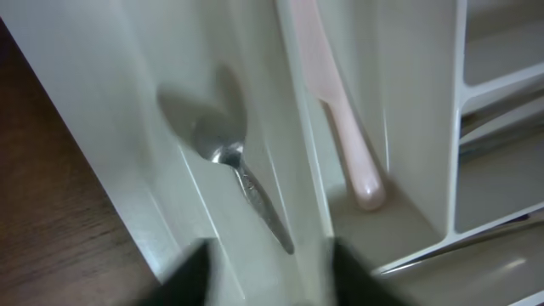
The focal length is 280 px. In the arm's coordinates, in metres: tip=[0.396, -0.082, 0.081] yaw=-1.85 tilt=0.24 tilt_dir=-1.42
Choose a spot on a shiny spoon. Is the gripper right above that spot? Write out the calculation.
Shiny spoon: pixel (218, 138)
Where the gripper would land: (241, 159)
Error right in the picture ≈ -0.014 m
Error up in the picture ≈ 0.016 m
Picture right, in the arm's axes = (cos(yaw), sin(yaw)) = (cos(-1.85), sin(-1.85)) = (-0.276, -0.961)
Picture up, in the arm's axes = (-sin(yaw), cos(yaw)) = (0.961, -0.276)
Move = error right × picture right + error up × picture up = -0.014 × (-0.276, -0.961) + 0.016 × (0.961, -0.276) = (0.019, 0.009) m
New position = tip + move = (0.396, -0.082) + (0.019, 0.009) = (0.415, -0.073) m
Distance to move = √(0.019² + 0.009²) = 0.021 m
Lined up (within 0.02 m)? 0.021 ≥ 0.02, so no
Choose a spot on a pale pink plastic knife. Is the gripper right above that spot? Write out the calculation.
Pale pink plastic knife: pixel (321, 76)
Where the gripper would land: (241, 159)
Error right in the picture ≈ 0.050 m
Error up in the picture ≈ 0.051 m
Picture right, in the arm's axes = (cos(yaw), sin(yaw)) = (cos(-1.85), sin(-1.85)) = (-0.276, -0.961)
Picture up, in the arm's axes = (-sin(yaw), cos(yaw)) = (0.961, -0.276)
Move = error right × picture right + error up × picture up = 0.050 × (-0.276, -0.961) + 0.051 × (0.961, -0.276) = (0.035, -0.062) m
New position = tip + move = (0.396, -0.082) + (0.035, -0.062) = (0.431, -0.144) m
Distance to move = √(0.035² + (-0.062)²) = 0.071 m
Lined up (within 0.02 m)? 0.071 ≥ 0.02, so no
